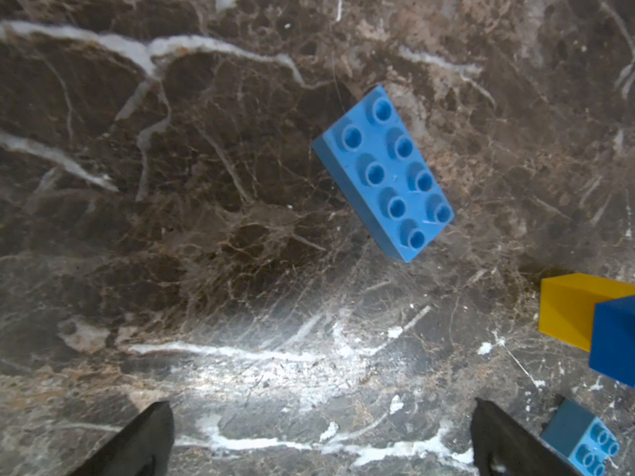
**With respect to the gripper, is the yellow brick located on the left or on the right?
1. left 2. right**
2

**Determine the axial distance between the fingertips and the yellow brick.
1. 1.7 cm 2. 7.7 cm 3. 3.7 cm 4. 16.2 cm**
2

